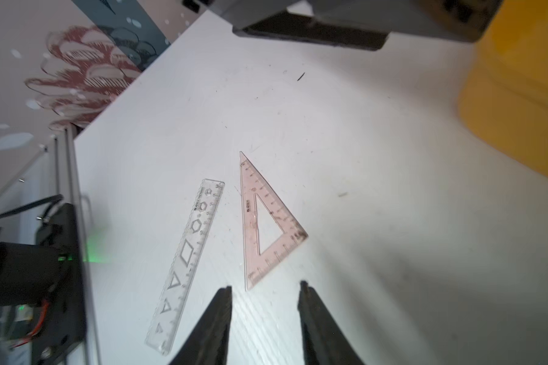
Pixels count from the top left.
**Question:** What direction, left or right, puts the gripper in line with the pink set square seen at 249,221?
**Answer:** Left.

**Question:** Looking down the gripper's axis, how far ahead of the tips is the pink set square seen at 249,221?
**Answer:** 9.8 centimetres.

